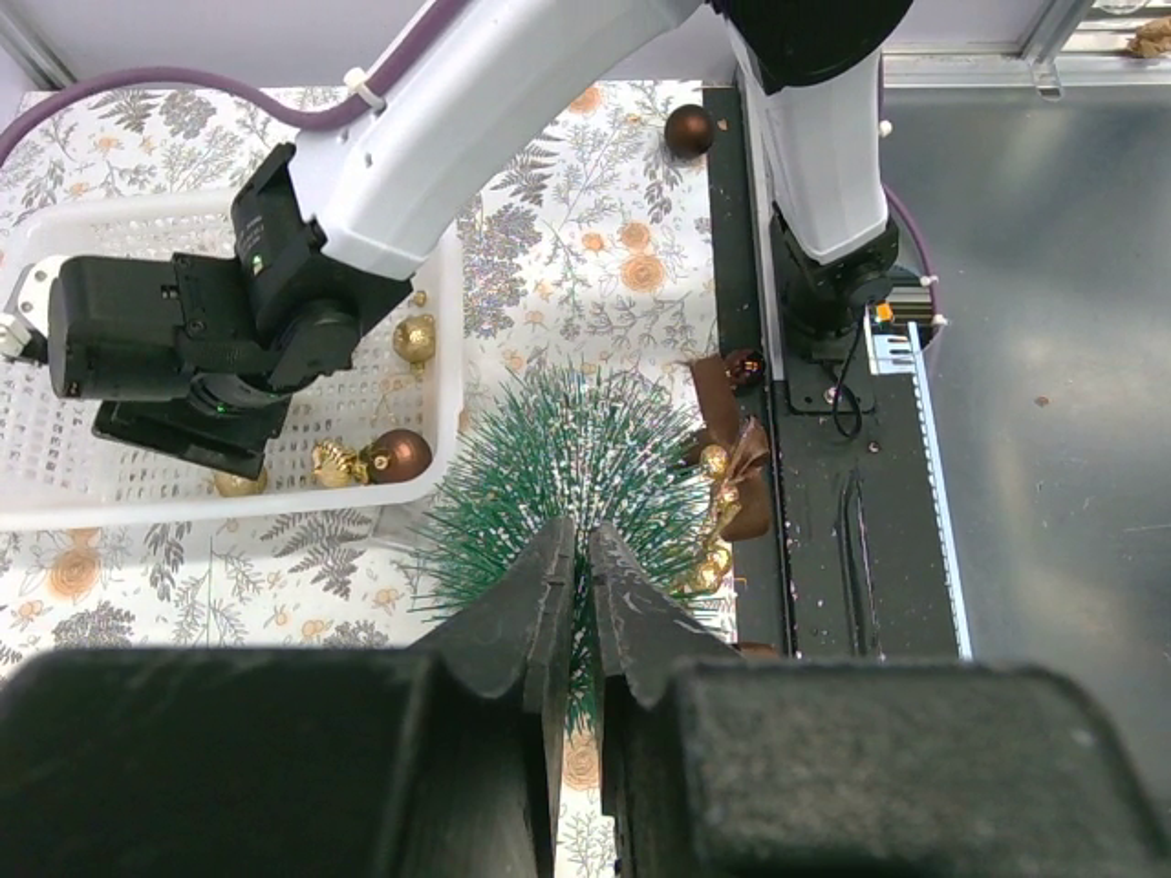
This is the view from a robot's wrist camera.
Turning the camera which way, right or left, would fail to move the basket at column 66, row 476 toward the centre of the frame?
right
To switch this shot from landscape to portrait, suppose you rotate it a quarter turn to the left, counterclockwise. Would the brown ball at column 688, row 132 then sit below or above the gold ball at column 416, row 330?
above
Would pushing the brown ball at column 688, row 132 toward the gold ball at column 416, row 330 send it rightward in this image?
no
